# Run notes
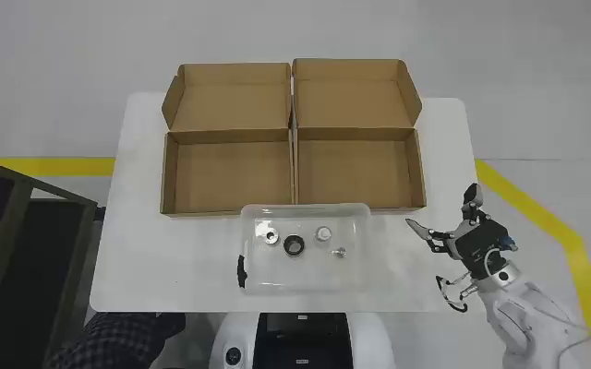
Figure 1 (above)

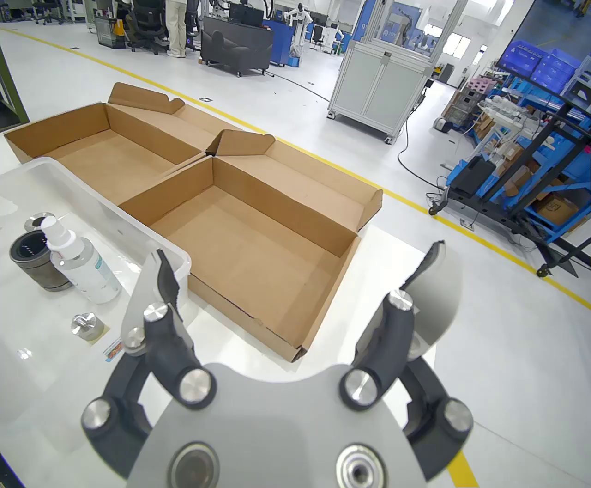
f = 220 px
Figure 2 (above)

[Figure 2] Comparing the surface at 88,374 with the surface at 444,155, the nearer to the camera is the surface at 88,374.
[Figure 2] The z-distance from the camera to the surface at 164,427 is 49 mm.
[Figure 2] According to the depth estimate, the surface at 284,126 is 2101 mm from the camera.
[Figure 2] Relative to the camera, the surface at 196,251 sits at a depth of 360 mm.
